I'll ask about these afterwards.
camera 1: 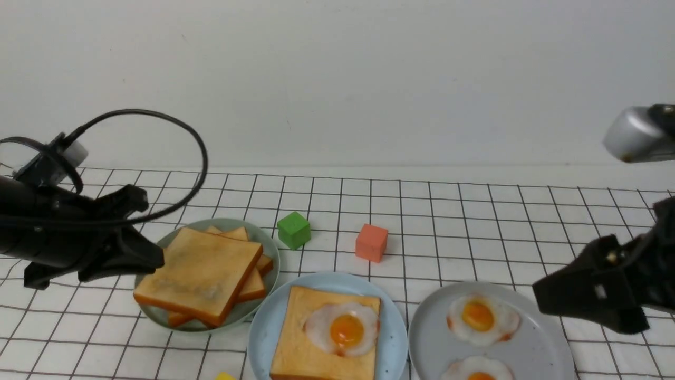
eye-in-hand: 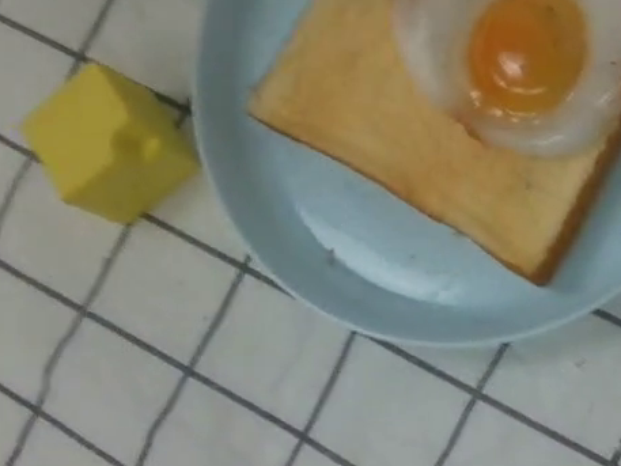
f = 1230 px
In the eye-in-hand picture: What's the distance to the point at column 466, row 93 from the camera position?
Approximately 382 mm
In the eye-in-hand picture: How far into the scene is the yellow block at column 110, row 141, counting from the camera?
Approximately 423 mm
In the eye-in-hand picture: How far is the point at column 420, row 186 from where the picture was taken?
Approximately 390 mm
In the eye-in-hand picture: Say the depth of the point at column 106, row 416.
Approximately 442 mm
